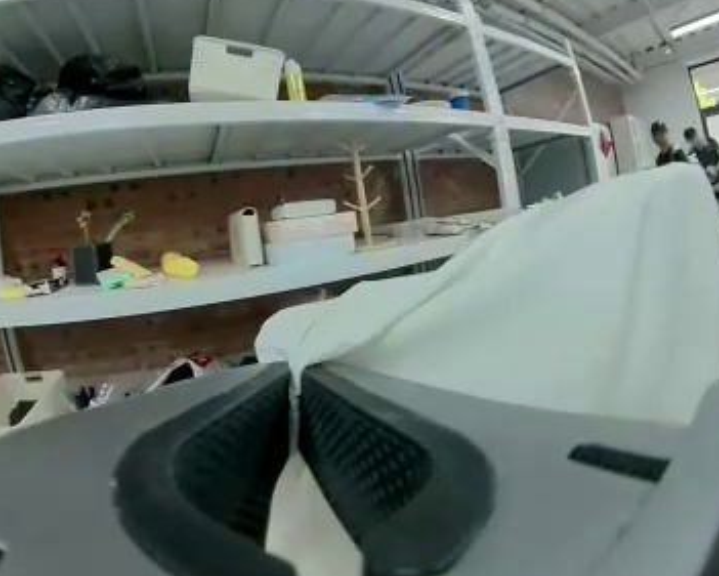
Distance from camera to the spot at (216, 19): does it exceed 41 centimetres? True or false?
True.
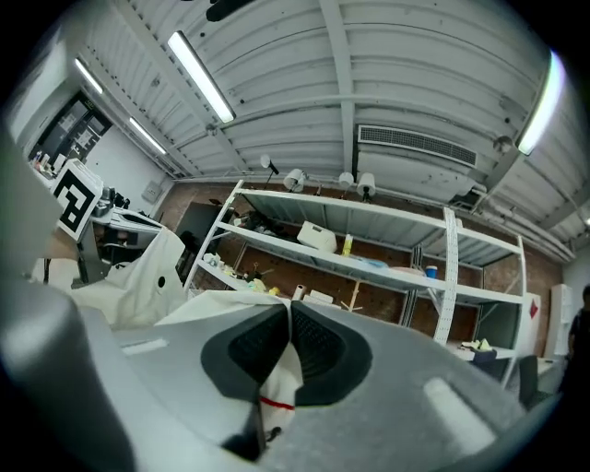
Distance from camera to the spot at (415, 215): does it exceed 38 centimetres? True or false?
True.
